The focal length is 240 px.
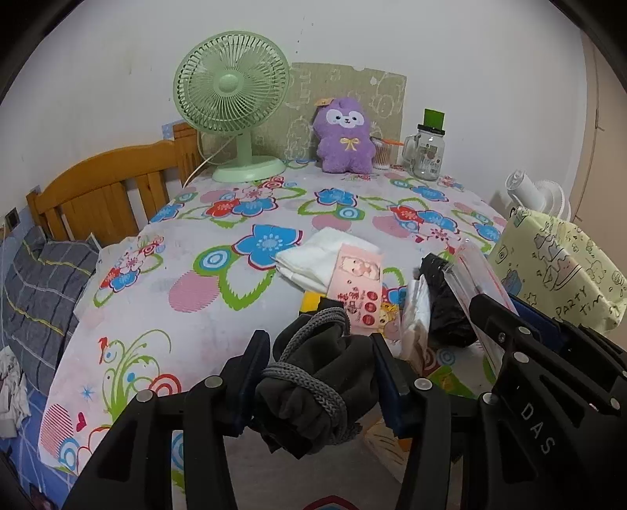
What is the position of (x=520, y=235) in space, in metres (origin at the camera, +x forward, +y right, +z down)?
(0.175, 0.203, -0.038)

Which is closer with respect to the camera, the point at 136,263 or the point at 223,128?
the point at 136,263

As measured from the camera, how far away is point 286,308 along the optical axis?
205mm

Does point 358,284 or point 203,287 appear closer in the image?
point 358,284

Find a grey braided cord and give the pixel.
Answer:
(318, 388)

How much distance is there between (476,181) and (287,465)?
927 millimetres

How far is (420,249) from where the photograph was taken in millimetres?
281

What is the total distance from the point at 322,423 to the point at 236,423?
0.028 meters

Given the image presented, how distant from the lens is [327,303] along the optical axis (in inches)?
6.43

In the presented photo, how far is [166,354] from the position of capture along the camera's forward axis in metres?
0.160

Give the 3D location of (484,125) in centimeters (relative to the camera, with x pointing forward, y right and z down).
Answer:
(54.1, 55.6, -49.2)

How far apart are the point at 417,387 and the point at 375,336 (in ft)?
0.121

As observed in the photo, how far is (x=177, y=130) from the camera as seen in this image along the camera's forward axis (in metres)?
0.471

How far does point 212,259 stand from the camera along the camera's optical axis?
0.835ft

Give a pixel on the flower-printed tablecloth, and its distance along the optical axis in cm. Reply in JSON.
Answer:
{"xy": [220, 275], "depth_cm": 23.5}

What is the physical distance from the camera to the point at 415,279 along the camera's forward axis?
239 mm

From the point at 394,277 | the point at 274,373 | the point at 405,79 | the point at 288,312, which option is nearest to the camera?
the point at 274,373

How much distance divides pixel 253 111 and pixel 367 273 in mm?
370

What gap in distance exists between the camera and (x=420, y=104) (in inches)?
20.41
